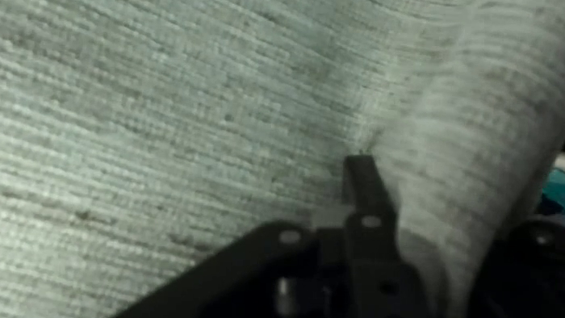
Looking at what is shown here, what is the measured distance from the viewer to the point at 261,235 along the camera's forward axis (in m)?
0.12

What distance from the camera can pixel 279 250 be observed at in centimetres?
11.7

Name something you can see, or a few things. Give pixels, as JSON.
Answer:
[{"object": "curtain", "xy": [88, 69]}]

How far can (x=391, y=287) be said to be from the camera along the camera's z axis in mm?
99

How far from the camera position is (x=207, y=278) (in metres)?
0.11

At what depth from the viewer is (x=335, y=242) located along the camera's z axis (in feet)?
0.42

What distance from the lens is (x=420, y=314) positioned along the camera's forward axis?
0.306 ft

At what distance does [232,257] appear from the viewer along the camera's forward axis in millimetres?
115

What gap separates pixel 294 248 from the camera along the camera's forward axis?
0.12 m

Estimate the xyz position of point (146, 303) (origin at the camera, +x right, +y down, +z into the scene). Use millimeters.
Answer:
(-23, 24, 102)
